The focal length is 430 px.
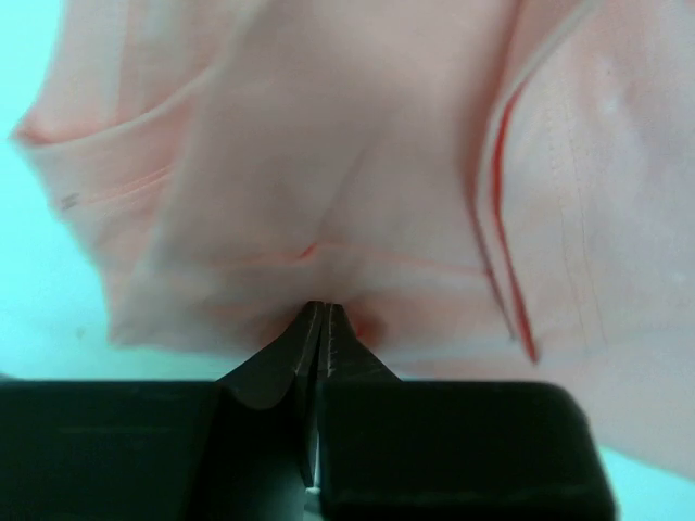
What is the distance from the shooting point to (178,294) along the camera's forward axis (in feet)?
0.514

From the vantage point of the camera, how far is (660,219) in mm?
130

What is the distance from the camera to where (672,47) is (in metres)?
0.108

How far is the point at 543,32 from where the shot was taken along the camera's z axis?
0.353 feet

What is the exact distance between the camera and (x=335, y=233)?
0.142 m

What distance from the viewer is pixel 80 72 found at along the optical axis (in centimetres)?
12.7

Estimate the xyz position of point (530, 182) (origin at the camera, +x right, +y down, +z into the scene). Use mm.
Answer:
(57, -24, 127)

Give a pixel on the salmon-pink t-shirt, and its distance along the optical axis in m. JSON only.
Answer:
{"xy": [358, 163], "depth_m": 0.130}

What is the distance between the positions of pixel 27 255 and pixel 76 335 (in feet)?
0.130

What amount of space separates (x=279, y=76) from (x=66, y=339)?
0.481ft

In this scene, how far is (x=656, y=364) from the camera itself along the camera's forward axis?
0.156m

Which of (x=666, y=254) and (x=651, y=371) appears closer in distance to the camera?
(x=666, y=254)

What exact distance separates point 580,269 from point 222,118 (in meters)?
0.123

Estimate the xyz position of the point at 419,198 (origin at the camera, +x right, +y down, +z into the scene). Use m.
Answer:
(0.025, -0.021, 0.133)

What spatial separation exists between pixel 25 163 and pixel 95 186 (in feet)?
0.087

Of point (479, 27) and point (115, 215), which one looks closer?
point (479, 27)

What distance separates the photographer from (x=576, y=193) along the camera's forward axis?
128 mm

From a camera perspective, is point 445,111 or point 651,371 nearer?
point 445,111
